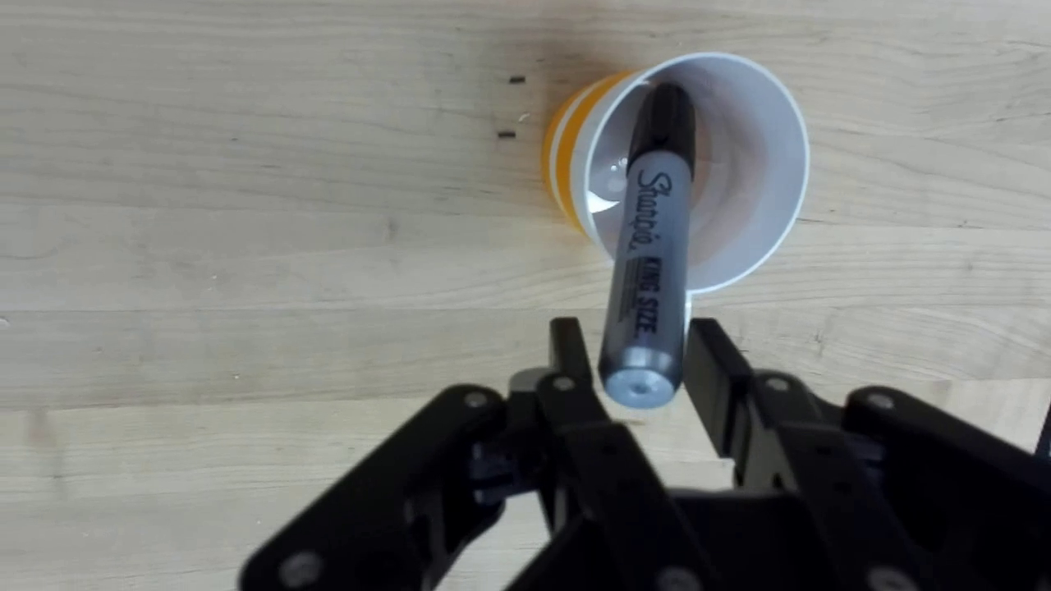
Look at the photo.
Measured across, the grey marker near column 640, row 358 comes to 19mm.
